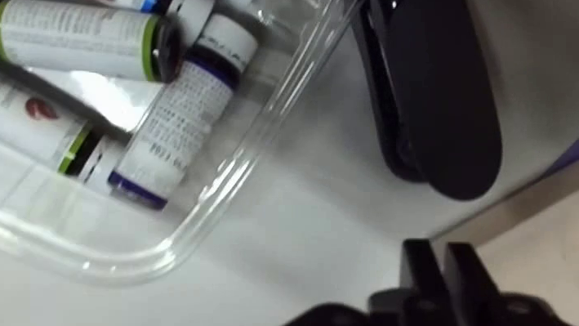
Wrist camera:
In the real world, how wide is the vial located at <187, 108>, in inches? ~0.9 in.
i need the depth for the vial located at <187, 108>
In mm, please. ~227 mm.
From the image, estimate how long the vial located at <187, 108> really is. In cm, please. ~7.7 cm.
